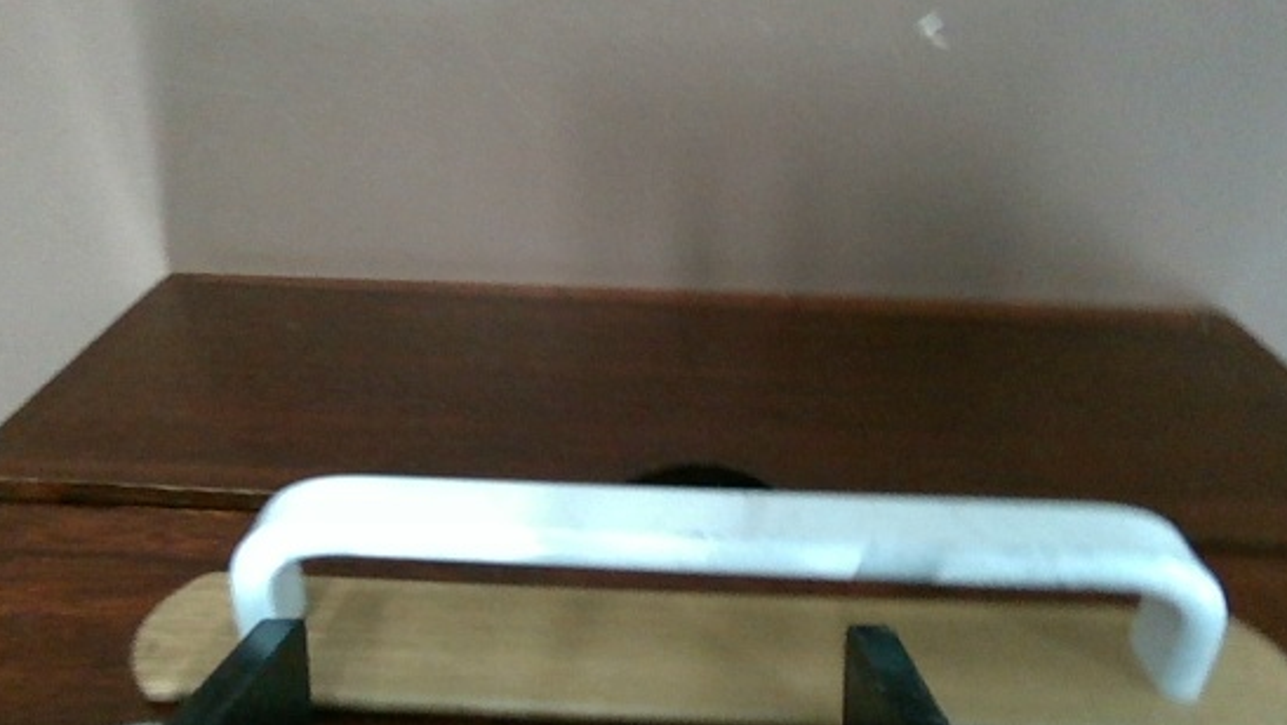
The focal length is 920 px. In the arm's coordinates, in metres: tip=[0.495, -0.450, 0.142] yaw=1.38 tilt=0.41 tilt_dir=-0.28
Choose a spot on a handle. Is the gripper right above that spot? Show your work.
Handle: at (805, 535)
Spot straight below the gripper: (576, 672)
Gap right in the picture ≈ 0.038 m
Gap up in the picture ≈ 0.034 m
Picture right, in the arm's axes = (cos(yaw), sin(yaw)) = (cos(1.38), sin(1.38)) = (0.190, 0.982)
Picture up, in the arm's axes = (-sin(yaw), cos(yaw)) = (-0.982, 0.190)
Move = gap right * picture right + gap up * picture up = 0.038 * (0.190, 0.982) + 0.034 * (-0.982, 0.190) = (-0.026, 0.044) m
Goal = tip + move = (0.495, -0.450) + (-0.026, 0.044) = (0.469, -0.406) m
Distance to move = sqrt((-0.026)^2 + 0.044^2) = 0.051 m
Lined up (within 0.02 m)? 0.051 >= 0.02, so no
